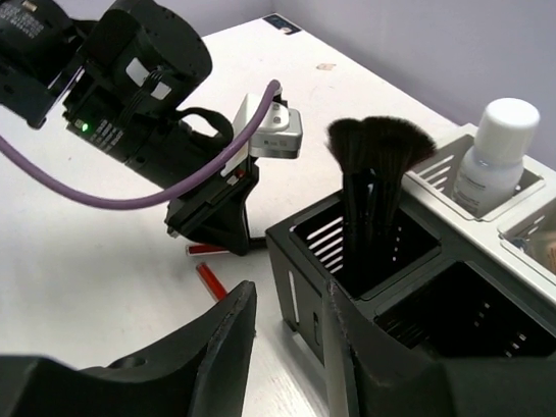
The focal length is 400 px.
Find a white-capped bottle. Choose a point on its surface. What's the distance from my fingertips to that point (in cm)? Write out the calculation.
Where the fingertips would meet: at (288, 291), depth ≈ 14.9 cm
White-capped bottle: at (492, 168), depth ≈ 28.5 cm
Ahead = object depth - fingertip depth = 28.5 - 14.9 = 13.6 cm
Right of the fingertips ≈ 14.0 cm
Down from the fingertips ≈ -7.2 cm
Straight-line distance = sqrt(ahead^2 + right^2 + down^2) = sqrt(13.6^2 + 14.0^2 + (-7.2)^2) = 20.8 cm
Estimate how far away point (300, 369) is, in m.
0.354
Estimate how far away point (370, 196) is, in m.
0.293
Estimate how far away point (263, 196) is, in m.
0.500
